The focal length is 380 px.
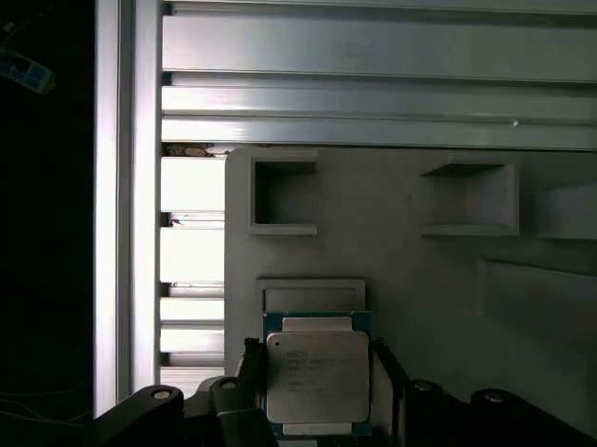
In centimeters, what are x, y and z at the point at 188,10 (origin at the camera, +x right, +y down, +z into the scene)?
(-6.3, -12.1, 21.3)

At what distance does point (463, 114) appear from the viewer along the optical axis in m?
0.217

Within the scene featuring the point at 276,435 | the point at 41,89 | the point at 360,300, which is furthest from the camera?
the point at 41,89

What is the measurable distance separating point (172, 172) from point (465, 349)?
193mm

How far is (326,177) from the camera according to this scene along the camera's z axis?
0.685 ft

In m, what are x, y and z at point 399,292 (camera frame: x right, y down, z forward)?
(0.056, 0.039, 0.208)

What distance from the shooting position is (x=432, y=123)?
0.710 feet

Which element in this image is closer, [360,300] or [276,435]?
[276,435]

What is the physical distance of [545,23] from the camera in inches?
8.64

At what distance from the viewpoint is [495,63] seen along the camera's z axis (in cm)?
21.7

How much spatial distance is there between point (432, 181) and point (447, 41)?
83 millimetres

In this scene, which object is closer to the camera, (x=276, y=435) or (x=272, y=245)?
(x=276, y=435)

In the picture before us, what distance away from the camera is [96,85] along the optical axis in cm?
21.0

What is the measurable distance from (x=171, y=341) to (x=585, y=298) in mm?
196

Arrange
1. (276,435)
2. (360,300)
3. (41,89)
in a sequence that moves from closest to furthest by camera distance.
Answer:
(276,435) → (360,300) → (41,89)

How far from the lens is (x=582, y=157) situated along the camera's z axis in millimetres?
215

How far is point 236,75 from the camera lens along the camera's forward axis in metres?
0.213

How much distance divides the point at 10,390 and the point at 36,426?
124 millimetres

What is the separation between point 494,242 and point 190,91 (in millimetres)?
192

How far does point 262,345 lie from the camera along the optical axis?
0.503 feet

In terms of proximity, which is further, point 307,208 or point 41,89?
point 41,89

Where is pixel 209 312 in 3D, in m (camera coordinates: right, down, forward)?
(-0.050, 0.051, 0.211)

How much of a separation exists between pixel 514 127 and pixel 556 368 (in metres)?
0.141
